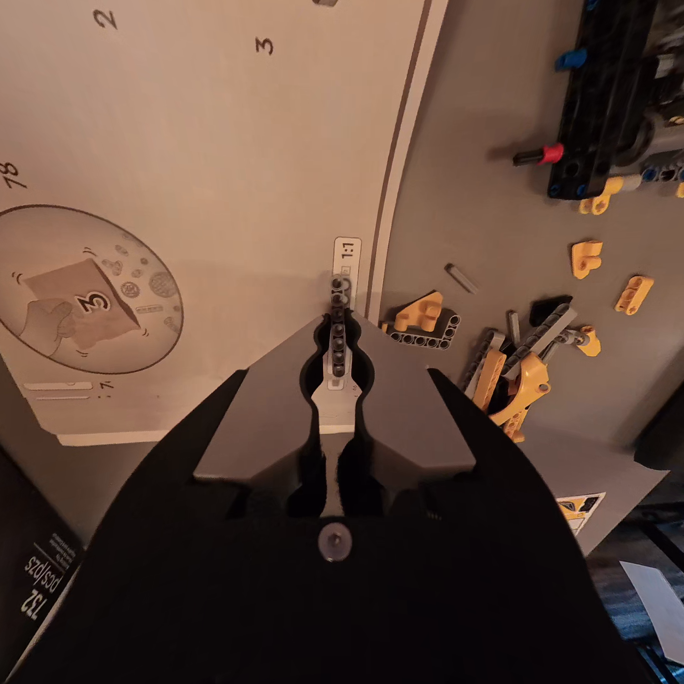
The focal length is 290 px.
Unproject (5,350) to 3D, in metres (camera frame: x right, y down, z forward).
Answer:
(-0.171, 0.004, 0.146)

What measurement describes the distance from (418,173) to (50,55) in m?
0.134

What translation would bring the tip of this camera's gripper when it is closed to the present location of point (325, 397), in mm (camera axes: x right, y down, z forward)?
(-11, 51, 36)

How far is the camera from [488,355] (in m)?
0.175

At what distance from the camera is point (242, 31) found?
8.9 centimetres

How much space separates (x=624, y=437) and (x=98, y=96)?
40.3cm

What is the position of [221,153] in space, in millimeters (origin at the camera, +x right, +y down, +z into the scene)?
(-47, -74, 112)

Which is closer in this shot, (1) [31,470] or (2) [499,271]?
(2) [499,271]

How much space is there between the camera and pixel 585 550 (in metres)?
0.352

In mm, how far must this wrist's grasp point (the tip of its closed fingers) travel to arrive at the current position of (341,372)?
33

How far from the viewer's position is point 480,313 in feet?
0.576

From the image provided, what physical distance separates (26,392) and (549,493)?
23.9 centimetres

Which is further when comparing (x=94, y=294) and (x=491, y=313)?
(x=491, y=313)

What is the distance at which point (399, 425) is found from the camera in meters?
0.076

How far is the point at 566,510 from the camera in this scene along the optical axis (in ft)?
0.977

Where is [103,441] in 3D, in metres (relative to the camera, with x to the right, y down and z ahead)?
(-0.151, 0.063, 0.181)

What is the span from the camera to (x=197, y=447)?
7.0 cm

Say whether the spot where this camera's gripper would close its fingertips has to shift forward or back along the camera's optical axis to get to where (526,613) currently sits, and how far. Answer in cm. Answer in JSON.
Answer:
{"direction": "back", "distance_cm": 11.1}

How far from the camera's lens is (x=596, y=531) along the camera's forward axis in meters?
0.332

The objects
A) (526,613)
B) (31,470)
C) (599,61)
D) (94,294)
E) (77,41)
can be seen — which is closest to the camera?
(526,613)

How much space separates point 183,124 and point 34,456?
21.7 centimetres

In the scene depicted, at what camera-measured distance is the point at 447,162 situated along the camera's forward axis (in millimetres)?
134

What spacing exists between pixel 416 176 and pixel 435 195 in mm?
13

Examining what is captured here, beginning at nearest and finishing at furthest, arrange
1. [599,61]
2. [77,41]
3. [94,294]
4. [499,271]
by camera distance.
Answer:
[77,41]
[599,61]
[94,294]
[499,271]

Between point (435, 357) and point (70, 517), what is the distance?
0.287 m

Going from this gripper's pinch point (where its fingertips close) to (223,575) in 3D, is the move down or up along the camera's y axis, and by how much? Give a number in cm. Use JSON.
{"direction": "down", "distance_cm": 5.2}

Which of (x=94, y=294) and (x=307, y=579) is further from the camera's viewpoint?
(x=94, y=294)
